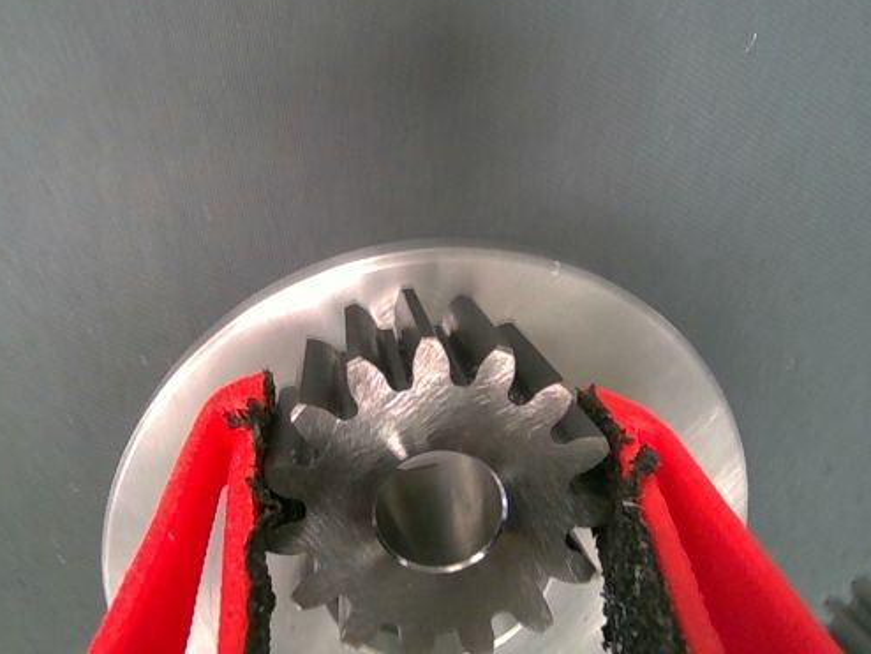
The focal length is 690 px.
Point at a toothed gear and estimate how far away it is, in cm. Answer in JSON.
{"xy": [480, 397], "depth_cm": 8.0}
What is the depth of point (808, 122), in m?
0.131
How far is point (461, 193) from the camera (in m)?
0.129
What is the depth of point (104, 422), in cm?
13.3
